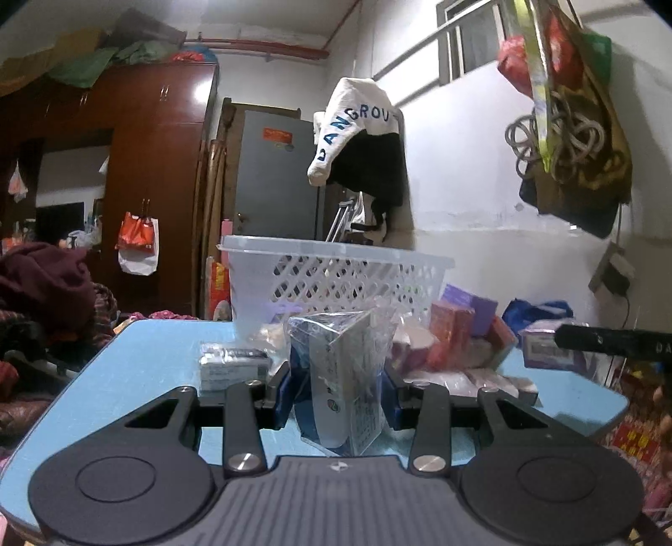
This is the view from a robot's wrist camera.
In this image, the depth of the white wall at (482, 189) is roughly 99 cm.
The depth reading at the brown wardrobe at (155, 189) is 203 cm.
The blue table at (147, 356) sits 29 cm from the camera.
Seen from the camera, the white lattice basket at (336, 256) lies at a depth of 30 cm.
